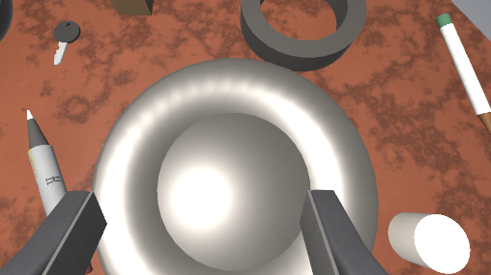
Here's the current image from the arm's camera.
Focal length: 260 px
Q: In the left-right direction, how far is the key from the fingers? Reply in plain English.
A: Maybe 5.5 in to the left.
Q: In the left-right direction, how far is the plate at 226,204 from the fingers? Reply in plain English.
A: Maybe 0.3 in to the right.
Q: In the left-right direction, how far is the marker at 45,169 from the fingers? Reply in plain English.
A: Maybe 4.9 in to the left.
